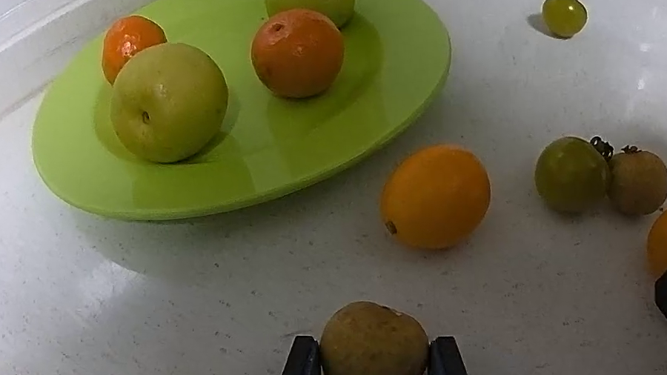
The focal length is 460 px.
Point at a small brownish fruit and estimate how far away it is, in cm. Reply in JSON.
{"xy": [372, 347], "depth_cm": 10.8}
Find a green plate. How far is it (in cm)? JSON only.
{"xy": [273, 147], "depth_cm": 17.1}
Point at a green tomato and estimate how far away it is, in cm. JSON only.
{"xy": [565, 16], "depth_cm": 23.4}
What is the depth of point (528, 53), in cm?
23.5
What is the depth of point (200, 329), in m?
0.14
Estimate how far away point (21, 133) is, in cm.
21.1
